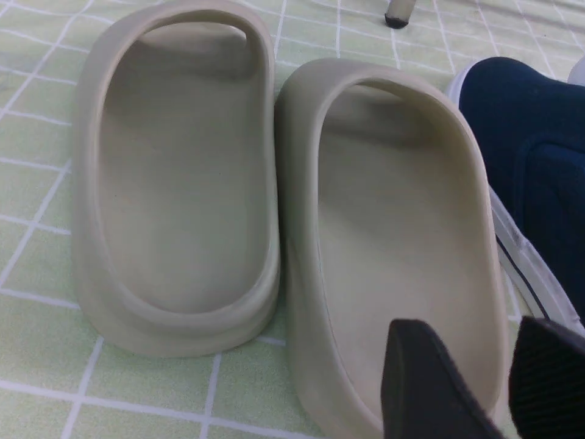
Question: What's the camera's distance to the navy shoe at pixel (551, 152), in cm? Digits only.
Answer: 28.9

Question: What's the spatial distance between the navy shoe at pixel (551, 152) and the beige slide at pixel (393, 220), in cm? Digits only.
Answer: 8.7

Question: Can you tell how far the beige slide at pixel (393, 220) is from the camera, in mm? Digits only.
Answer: 281

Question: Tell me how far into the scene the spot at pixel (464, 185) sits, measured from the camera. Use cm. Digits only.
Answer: 26.6

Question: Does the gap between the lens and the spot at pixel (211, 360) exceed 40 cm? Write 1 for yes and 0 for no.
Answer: 0

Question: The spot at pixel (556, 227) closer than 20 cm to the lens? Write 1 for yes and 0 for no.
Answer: 0

